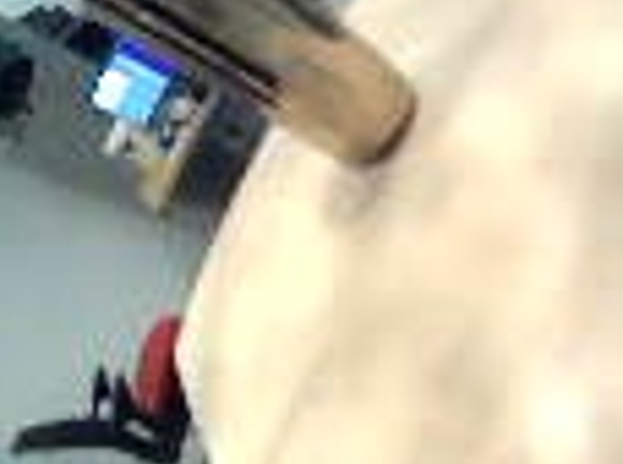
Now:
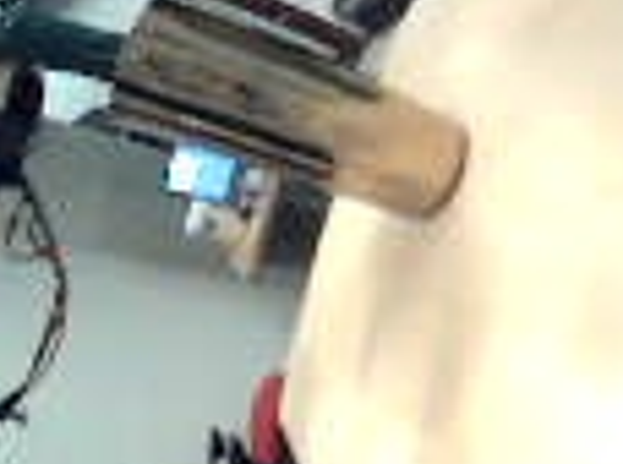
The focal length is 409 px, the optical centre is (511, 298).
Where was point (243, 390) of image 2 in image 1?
[136, 329]
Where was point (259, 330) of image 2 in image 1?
[160, 269]
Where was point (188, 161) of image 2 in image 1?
[119, 77]
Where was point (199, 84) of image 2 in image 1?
out of view
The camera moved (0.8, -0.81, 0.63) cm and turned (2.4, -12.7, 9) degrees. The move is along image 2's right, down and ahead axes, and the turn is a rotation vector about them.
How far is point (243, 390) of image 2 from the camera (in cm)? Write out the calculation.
Match in image 1: (136, 329)
Lens distortion: too large to triangulate
Depth by eye ≈ 225.5 cm
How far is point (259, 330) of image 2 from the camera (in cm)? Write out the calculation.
Match in image 1: (160, 269)
Lens distortion: too large to triangulate
Depth by eye ≈ 249.0 cm
